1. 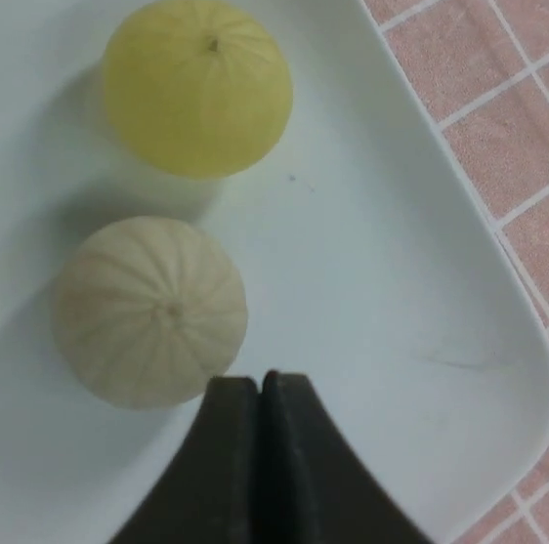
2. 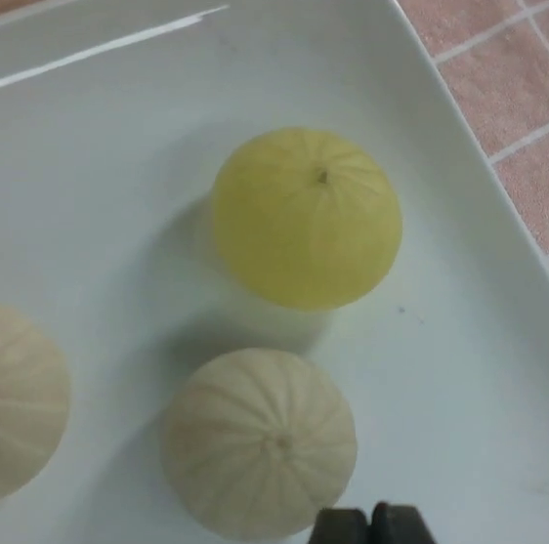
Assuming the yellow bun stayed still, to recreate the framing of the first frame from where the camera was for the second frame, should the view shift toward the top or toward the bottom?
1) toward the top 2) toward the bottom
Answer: 2
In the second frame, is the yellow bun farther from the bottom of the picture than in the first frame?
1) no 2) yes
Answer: 1
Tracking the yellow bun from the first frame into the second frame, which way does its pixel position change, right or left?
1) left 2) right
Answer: 2
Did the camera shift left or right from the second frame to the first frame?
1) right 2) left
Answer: 1
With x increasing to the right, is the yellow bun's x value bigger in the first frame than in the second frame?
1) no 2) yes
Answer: 1
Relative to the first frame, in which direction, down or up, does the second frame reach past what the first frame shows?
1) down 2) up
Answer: 2
